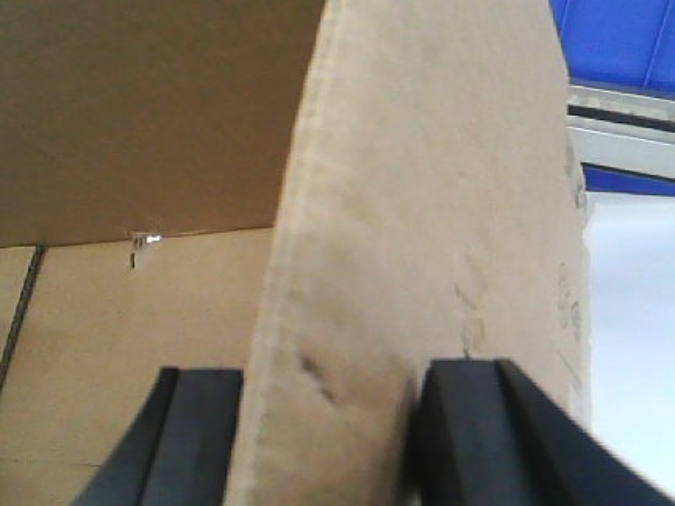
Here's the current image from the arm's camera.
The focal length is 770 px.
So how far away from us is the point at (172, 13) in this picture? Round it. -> 23 centimetres
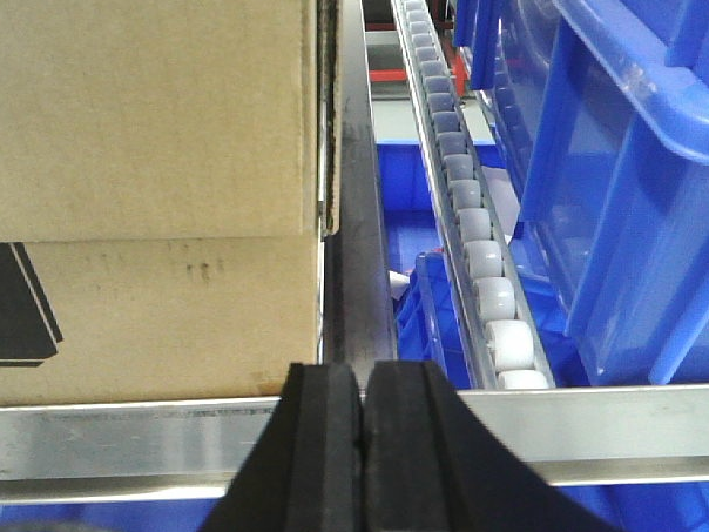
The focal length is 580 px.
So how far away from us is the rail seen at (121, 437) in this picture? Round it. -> 30 centimetres
